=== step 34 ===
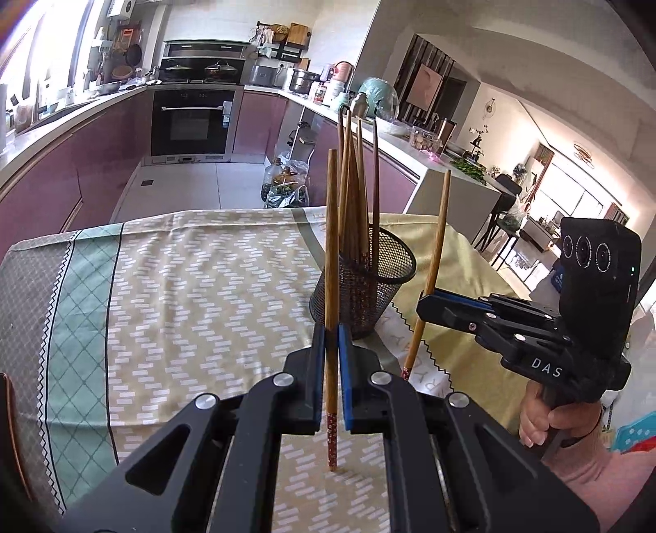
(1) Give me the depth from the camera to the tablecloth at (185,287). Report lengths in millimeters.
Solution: 249 mm
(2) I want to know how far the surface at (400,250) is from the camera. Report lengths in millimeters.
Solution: 263 mm
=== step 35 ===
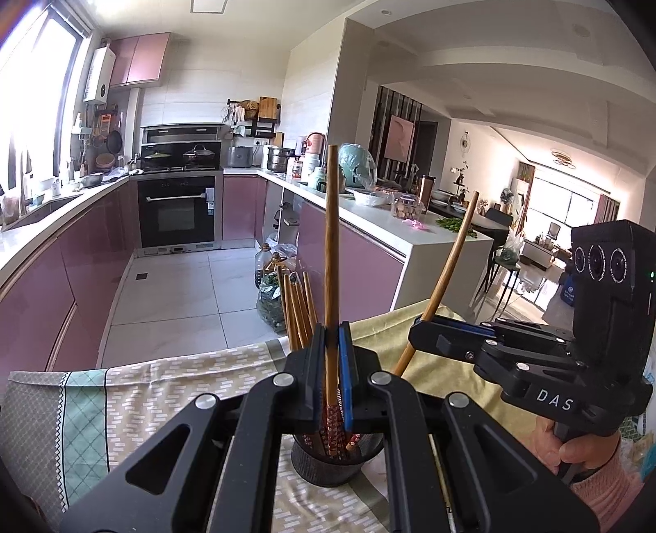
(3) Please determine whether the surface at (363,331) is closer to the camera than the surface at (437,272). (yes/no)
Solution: yes
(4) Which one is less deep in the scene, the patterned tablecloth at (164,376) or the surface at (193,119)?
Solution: the patterned tablecloth at (164,376)
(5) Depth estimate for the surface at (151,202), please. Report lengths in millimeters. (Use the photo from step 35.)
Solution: 1793 mm
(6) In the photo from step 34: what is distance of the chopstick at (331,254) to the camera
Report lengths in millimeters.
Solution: 128 mm
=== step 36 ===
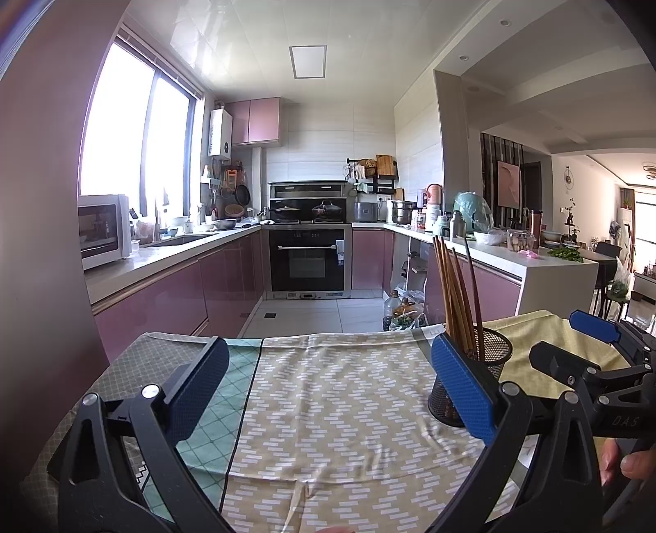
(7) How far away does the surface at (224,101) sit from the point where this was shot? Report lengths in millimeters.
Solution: 2320 mm
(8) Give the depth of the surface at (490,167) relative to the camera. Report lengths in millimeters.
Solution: 2986 mm
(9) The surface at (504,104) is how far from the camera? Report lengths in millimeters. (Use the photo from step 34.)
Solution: 3407 mm
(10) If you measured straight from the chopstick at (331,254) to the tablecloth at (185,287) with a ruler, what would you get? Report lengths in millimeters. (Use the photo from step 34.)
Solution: 205 mm
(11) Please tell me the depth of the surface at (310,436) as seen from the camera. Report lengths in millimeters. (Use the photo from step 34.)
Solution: 178 mm
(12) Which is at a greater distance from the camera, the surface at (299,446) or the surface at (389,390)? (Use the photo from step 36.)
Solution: the surface at (389,390)
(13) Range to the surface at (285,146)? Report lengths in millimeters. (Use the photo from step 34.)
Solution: 1844 mm
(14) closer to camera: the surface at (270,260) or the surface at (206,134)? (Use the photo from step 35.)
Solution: the surface at (270,260)
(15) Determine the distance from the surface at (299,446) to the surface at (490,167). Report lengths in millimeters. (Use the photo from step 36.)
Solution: 4029 mm
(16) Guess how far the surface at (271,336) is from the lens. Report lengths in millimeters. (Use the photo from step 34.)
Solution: 243 mm
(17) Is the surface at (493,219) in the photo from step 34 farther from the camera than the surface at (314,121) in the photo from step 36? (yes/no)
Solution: no
